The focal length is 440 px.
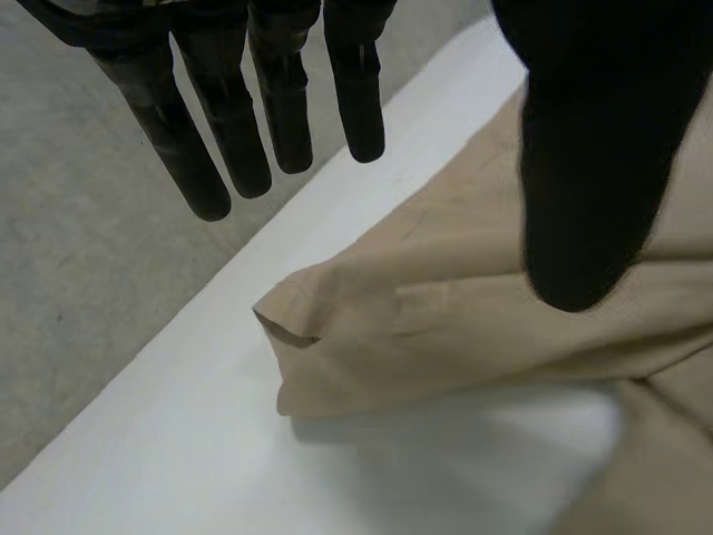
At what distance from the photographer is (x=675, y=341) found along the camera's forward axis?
18.2cm

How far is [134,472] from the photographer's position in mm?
355

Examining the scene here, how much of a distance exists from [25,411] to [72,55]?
0.425 metres

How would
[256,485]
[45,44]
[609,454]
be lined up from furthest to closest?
1. [45,44]
2. [256,485]
3. [609,454]

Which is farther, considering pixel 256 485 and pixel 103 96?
pixel 103 96

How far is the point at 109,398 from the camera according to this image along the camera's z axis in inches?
20.38

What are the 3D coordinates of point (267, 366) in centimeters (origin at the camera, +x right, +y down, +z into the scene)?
(-7.3, 7.8, 35.7)

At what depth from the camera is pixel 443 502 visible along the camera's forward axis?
0.191 metres

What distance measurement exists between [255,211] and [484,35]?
485 mm

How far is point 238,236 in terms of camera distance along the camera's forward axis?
646 millimetres

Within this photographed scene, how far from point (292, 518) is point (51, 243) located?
46.5 cm

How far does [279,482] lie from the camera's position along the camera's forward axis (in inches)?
9.95

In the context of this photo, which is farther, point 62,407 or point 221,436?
point 62,407

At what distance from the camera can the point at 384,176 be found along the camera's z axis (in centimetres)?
51.4

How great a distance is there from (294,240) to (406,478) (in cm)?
37.4

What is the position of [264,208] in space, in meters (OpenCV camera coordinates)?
(-0.141, -0.095, 0.666)

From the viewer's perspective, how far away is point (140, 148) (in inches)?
22.12

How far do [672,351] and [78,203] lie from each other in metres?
0.595

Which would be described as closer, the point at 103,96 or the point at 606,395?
the point at 606,395

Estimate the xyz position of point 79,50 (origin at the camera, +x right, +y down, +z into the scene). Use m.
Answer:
(-0.331, -0.262, 0.515)

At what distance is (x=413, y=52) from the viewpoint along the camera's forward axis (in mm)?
816

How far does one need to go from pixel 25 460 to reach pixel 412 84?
0.787 meters

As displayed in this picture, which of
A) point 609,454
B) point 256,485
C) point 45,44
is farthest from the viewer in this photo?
point 45,44
